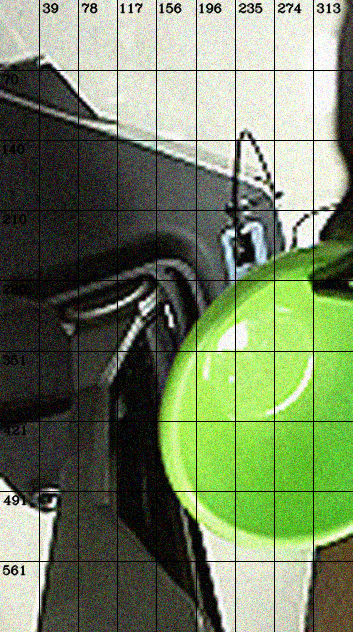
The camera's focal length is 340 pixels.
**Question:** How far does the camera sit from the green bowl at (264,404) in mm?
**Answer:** 175 millimeters

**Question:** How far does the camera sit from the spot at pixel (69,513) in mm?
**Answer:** 200 millimeters

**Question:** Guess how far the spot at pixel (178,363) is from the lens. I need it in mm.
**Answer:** 125 millimeters

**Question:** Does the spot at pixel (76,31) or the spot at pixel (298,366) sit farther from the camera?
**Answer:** the spot at pixel (76,31)

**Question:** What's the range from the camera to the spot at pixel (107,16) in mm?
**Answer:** 562 millimeters

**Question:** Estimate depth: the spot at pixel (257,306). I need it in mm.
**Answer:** 159 millimeters

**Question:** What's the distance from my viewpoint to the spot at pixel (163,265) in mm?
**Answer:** 390 millimeters

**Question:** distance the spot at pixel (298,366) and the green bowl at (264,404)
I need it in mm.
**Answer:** 26 millimeters

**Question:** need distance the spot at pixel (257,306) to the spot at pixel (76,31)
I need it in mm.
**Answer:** 648 millimeters

